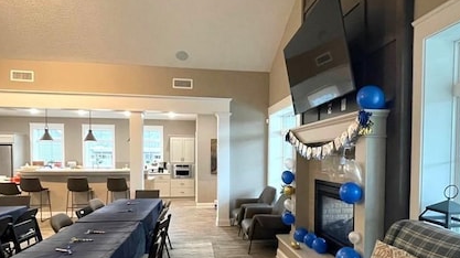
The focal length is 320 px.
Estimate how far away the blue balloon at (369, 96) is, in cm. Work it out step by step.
Edges: (356, 97), (385, 97)
True size ≈ 24.2 cm
Size in the image = 385 - 356 = 29 px
Depth = focal length × true size / size in the image = 320 × 24.2 / 29 = 267.0 cm
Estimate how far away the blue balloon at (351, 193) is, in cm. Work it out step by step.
Edges: (338, 193), (363, 193)
True size ≈ 21.3 cm
Size in the image = 363 - 338 = 25 px
Depth = focal length × true size / size in the image = 320 × 21.3 / 25 = 272.6 cm
